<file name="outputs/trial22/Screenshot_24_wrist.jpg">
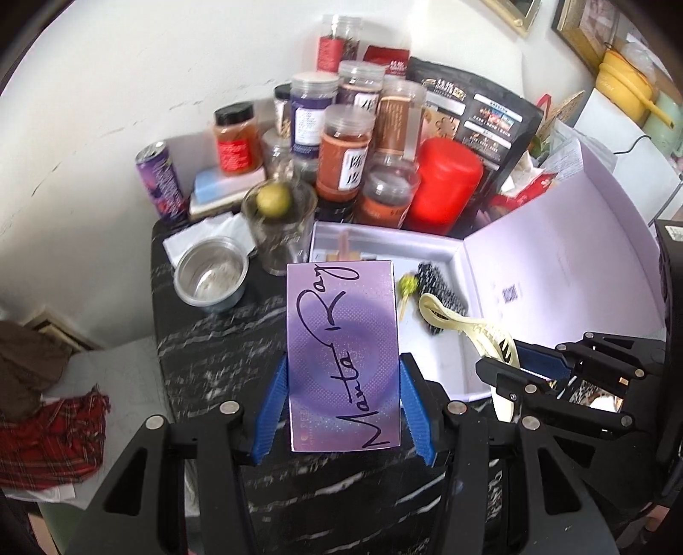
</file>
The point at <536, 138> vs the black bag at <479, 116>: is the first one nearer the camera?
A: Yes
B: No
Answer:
B: No
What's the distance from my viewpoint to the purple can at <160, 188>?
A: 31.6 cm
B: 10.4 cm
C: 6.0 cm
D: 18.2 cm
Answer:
A: 31.6 cm
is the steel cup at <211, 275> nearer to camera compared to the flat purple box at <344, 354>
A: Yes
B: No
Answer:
B: No
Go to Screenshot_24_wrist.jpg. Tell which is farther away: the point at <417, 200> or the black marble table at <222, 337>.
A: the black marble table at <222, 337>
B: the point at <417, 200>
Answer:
B: the point at <417, 200>
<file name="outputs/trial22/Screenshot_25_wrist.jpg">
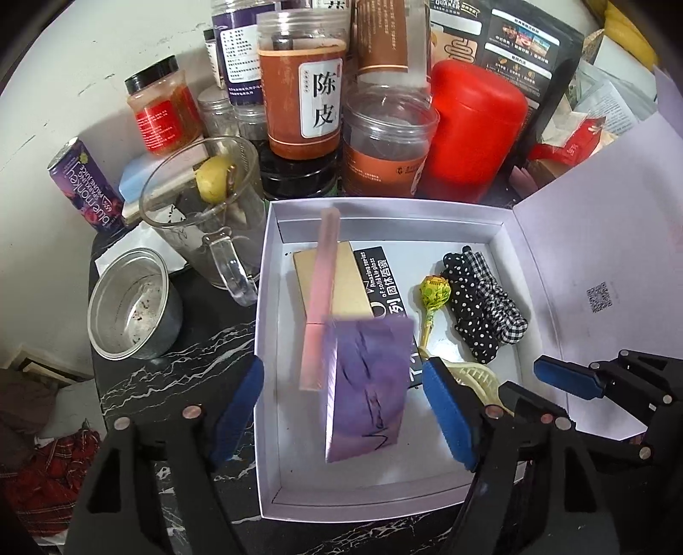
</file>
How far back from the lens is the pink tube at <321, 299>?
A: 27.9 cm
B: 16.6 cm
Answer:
B: 16.6 cm
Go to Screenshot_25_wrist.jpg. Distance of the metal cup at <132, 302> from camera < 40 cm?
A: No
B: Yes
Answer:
B: Yes
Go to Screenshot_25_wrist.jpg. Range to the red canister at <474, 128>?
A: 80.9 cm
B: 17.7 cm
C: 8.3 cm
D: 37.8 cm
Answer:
B: 17.7 cm
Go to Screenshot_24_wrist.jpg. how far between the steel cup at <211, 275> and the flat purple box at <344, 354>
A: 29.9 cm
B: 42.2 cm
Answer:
A: 29.9 cm
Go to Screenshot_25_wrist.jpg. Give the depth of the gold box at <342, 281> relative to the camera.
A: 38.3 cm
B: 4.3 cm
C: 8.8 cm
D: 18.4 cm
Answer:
D: 18.4 cm
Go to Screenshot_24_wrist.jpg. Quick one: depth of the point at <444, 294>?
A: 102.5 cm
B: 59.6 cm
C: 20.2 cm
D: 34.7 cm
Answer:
D: 34.7 cm
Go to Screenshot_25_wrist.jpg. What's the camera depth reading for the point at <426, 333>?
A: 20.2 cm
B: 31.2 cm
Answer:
A: 20.2 cm
